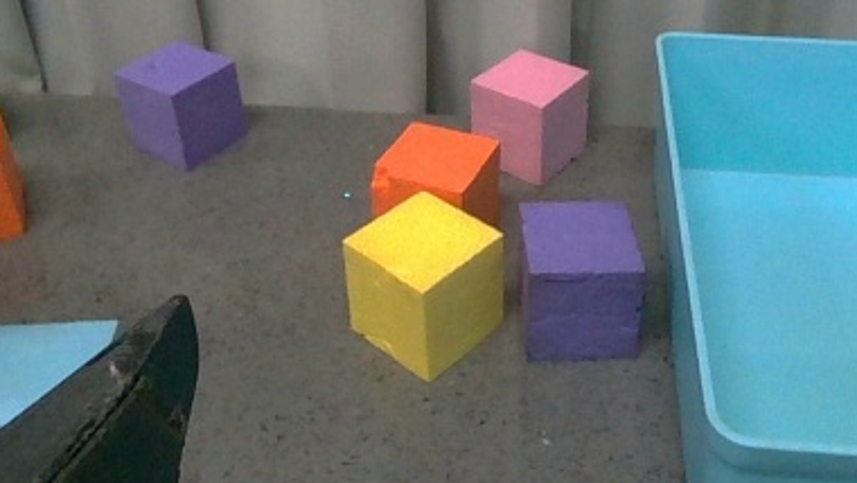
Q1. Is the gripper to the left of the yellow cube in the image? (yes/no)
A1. no

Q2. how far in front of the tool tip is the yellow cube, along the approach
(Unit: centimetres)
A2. around 27.0 cm

